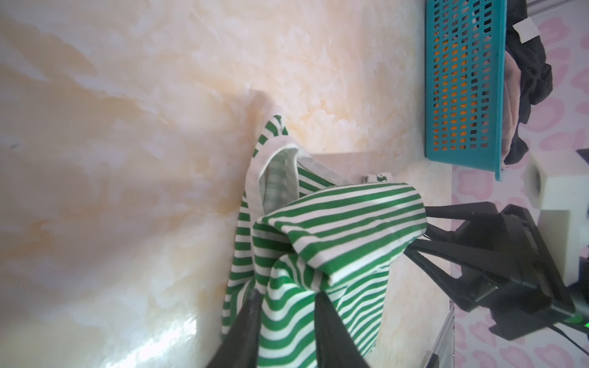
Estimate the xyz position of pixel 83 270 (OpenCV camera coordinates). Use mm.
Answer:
(-91, 37, 92)

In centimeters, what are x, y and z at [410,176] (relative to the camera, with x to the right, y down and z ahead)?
(20.9, -1.1, 35.1)

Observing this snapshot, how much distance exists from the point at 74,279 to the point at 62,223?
0.077 ft

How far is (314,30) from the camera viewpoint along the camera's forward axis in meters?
0.184

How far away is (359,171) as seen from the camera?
0.789ft

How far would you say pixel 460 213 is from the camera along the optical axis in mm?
190

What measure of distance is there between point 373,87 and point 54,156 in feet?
0.932

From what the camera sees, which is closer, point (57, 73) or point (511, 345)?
point (57, 73)

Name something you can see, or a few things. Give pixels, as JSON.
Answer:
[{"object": "teal mesh basket", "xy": [462, 80]}]

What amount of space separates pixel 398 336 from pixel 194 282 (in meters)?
0.361

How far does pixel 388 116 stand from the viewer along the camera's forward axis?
0.286 metres

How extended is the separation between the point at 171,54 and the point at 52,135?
6.3 cm

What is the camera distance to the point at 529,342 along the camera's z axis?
52.2 cm

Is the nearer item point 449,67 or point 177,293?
point 177,293

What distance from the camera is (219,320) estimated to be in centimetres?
13.4

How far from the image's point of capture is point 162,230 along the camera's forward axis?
4.38 inches

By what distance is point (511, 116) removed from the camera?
28.7 cm

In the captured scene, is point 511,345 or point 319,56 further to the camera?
point 511,345
